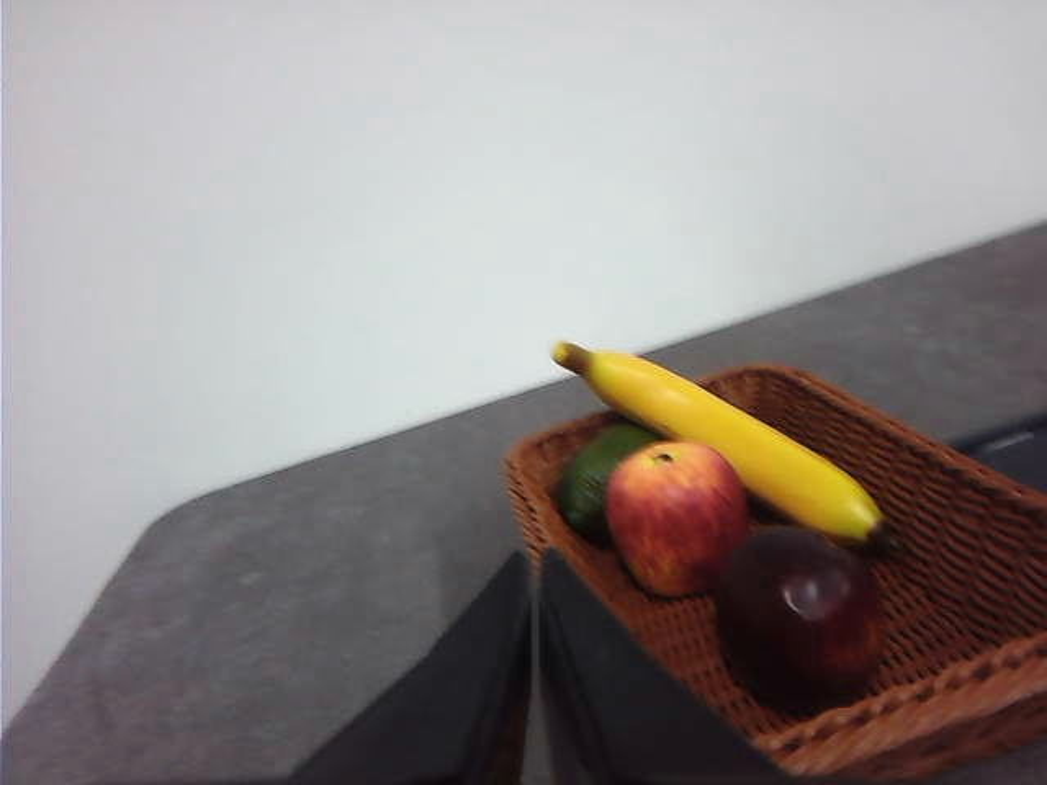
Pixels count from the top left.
From the camera's view, can you rule out the green fruit at (583, 481) being to the left of the banana at (805, 486)?
No.

Which side of the banana at (805, 486) would you tap to send it away from the middle of the picture, right or left?
Left.

